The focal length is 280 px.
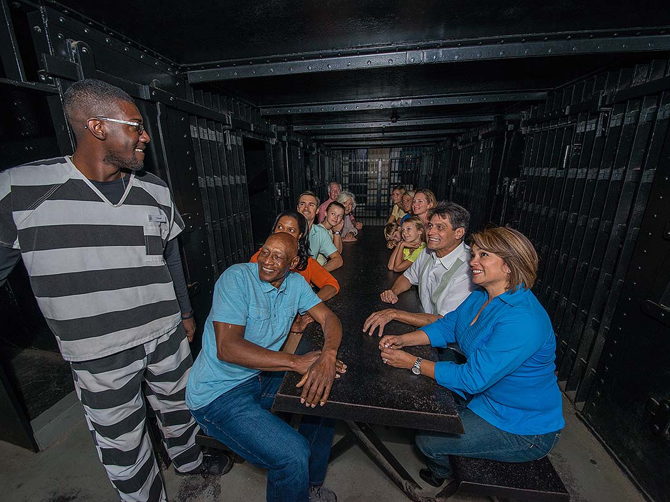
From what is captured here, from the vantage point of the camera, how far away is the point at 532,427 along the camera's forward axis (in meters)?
1.75

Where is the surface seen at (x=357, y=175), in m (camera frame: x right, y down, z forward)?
(1.01, -3.54, 13.05)

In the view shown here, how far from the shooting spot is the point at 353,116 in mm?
5851

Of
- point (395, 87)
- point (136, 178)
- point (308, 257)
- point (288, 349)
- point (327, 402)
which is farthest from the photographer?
point (395, 87)

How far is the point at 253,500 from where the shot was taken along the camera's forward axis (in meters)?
2.22

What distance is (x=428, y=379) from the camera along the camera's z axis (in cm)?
158

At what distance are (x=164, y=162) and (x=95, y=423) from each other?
2.22 m

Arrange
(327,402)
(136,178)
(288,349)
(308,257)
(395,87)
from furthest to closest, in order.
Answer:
(395,87), (308,257), (288,349), (136,178), (327,402)

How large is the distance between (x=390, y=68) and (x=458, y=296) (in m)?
2.57

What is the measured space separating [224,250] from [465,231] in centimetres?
302

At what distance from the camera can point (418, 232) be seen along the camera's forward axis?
10.8 ft

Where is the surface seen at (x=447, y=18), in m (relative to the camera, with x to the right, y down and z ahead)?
(0.87, -1.81, 2.19)

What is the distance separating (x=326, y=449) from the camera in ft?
7.24

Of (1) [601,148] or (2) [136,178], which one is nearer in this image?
(2) [136,178]

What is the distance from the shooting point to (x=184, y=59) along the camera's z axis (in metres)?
2.72

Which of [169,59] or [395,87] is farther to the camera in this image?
[395,87]

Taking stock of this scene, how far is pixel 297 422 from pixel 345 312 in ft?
5.17

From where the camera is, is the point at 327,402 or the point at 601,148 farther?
the point at 601,148

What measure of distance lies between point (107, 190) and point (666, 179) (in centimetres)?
399

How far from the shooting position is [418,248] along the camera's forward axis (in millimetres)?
3267

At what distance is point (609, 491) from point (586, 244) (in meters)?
2.28

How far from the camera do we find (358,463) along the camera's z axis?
252 cm

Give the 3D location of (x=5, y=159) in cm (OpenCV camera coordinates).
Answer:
(-379, -105, 313)
